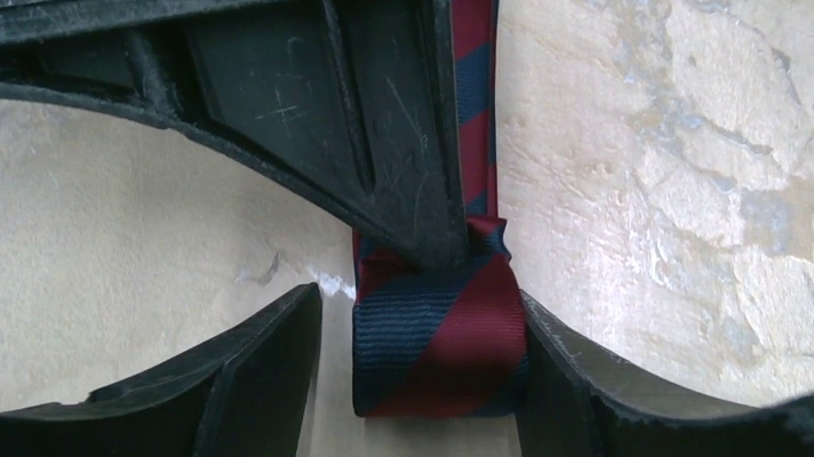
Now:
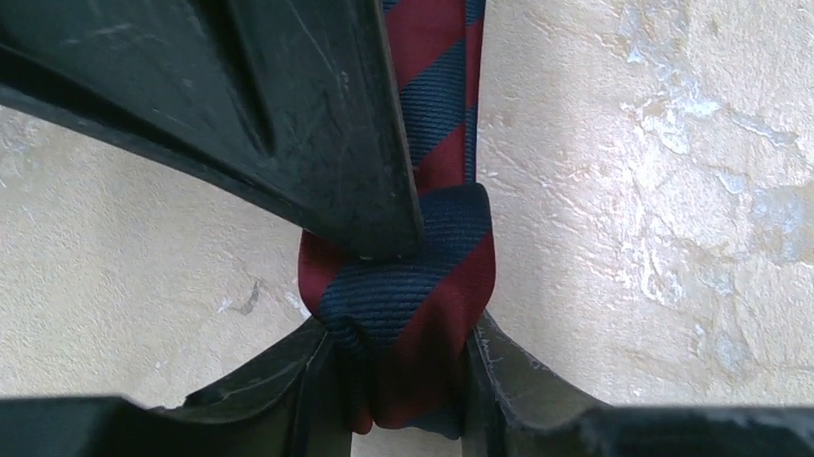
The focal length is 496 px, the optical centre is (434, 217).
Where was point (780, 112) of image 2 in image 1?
[754, 129]
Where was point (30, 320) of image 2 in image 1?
[32, 283]
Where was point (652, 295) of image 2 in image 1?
[660, 280]
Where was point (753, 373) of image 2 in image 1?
[761, 358]
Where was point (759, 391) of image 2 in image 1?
[769, 376]
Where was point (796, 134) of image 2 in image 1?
[770, 147]
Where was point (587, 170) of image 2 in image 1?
[594, 167]
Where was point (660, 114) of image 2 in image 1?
[654, 125]
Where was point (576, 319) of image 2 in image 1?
[591, 300]
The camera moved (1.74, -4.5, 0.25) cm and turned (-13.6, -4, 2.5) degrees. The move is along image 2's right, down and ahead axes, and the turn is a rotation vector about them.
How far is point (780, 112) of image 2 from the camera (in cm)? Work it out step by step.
In image 1: (754, 129)
Lens distortion: small
Without the rotation = (754, 129) rotated by (13.6, 4, -2.5) degrees = (827, -26)
Parallax in y = -26 - 112 = -138 px
Pixels from centre = -26 - 217 = -243 px
Depth = (focal length * move down - pixels from centre * move ahead) / parallax = (496 * (-4.5) - (-243) * 0.25) / (-138) = (-2232 - (-60.75)) / (-138) = -2171.25 / (-138) = 15.7 cm
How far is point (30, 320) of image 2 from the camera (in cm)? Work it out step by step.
In image 1: (32, 283)
Lens distortion: small
Without the rotation = (32, 283) rotated by (13.6, 4, -2.5) degrees = (89, 180)
Parallax in y = 180 - 320 = -140 px
Pixels from centre = 180 - 217 = -37 px
Depth = (focal length * move down - pixels from centre * move ahead) / parallax = (496 * (-4.5) - (-37) * 0.25) / (-140) = (-2232 - (-9.25)) / (-140) = -2222.75 / (-140) = 15.9 cm
